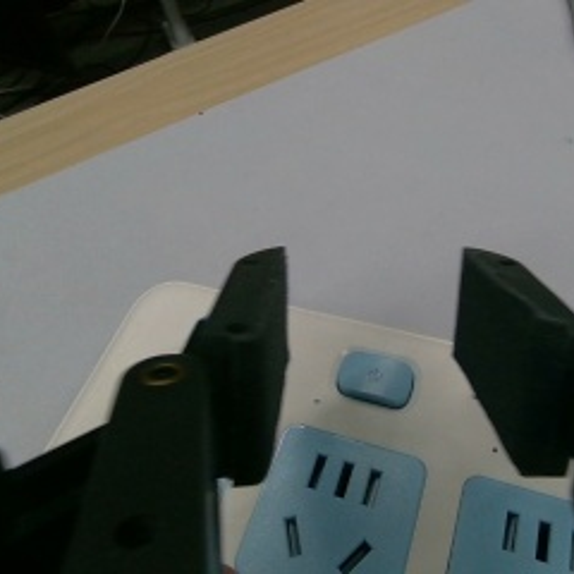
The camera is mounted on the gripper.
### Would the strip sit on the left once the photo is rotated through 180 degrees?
yes

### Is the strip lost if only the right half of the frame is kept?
no

